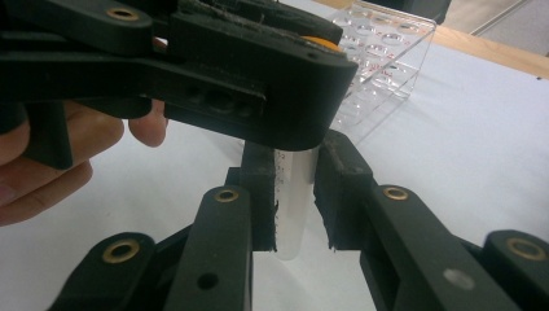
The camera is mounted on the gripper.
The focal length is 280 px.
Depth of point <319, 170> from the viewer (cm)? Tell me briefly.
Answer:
In camera coordinates, point <319, 170> has a depth of 9 cm.
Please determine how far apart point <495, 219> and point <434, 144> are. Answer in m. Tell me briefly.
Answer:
The straight-line distance between point <495, 219> and point <434, 144> is 0.07 m.
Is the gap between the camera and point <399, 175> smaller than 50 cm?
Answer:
yep
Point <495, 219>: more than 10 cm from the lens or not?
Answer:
yep
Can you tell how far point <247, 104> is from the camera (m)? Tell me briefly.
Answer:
From the lens, point <247, 104> is about 0.06 m away.
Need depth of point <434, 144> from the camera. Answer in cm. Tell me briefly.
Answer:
From the viewpoint of this photo, point <434, 144> is 23 cm away.
